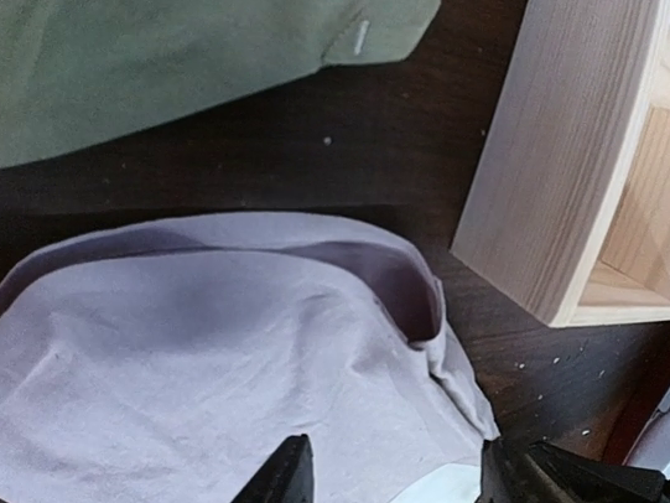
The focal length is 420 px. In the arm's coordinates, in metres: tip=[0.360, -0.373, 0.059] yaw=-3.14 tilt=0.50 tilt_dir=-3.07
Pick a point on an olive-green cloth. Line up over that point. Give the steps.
Olive-green cloth: pixel (119, 35)
Spot straight below the gripper: (336, 363)
Offset right in the picture ~ -0.046 m
Offset up in the picture ~ 0.100 m
Picture right, in the arm's axes = (cos(yaw), sin(yaw)) = (cos(-3.14), sin(-3.14)) = (-1.000, -0.002)
Picture up, in the arm's axes = (-sin(yaw), cos(yaw)) = (0.002, -1.000)
Move = offset right * picture right + offset up * picture up = -0.046 * (-1.000, -0.002) + 0.100 * (0.002, -1.000) = (0.046, -0.100) m
Target = tip + move = (0.360, -0.373) + (0.046, -0.100) = (0.406, -0.473) m
Length of the move = sqrt(0.046**2 + (-0.100)**2) = 0.110 m
Lined up before the move (within 0.02 m)? 0.110 >= 0.02, so no
